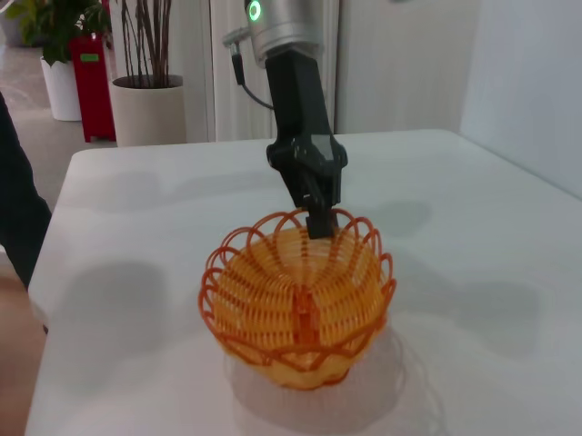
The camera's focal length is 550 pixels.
Tell me if the spot at (416, 232) is farther away than the spot at (536, 128). Answer in JSON. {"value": false}
In this picture, how far from the camera is the spot at (338, 356) (cm)? Answer in JSON. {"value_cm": 31.5}
Of the two, the spot at (176, 408) and the spot at (49, 341), which is closest to the camera? Answer in JSON. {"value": "spot at (176, 408)"}
distance camera the spot at (373, 45)
Measure in cm. Answer in JSON. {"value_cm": 162.5}
In this picture, how far from the camera is the spot at (338, 400) (cm)? Answer in JSON. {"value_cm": 34.9}
Say how far the spot at (176, 408) is from the spot at (338, 400). Measure in cm. Answer in JSON. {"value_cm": 10.0}
